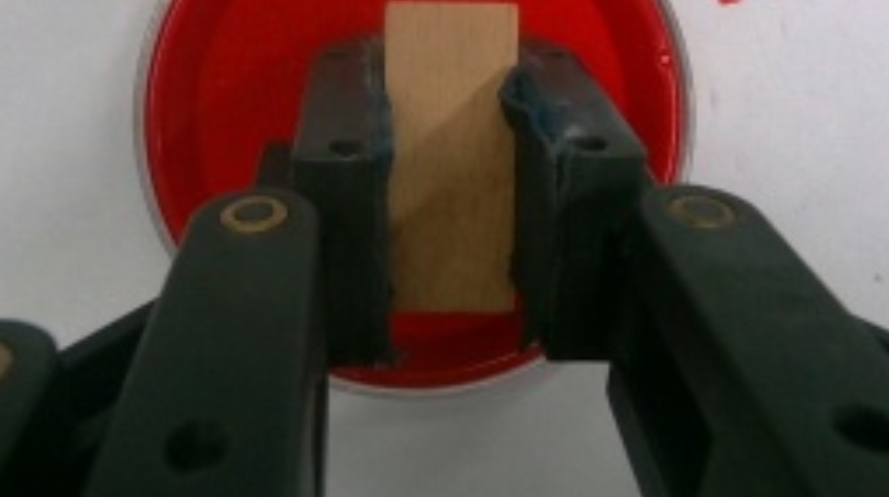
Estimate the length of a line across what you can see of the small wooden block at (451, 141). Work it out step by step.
Physical span ≈ 4.0 cm
Opposite edges: (451, 5), (451, 309)
Span in the image = 309 - 5 = 304 px
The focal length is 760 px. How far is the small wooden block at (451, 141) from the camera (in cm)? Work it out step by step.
Distance from the camera = focal length * physical span / span in the image = 760 * 4.0 / 304 = 10.0 cm
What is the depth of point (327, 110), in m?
0.087
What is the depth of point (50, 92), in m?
0.123
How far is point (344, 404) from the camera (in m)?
0.123
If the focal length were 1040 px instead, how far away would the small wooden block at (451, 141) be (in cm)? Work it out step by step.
Distance from the camera = focal length * physical span / span in the image = 1040 * 4.0 / 304 = 13.7 cm
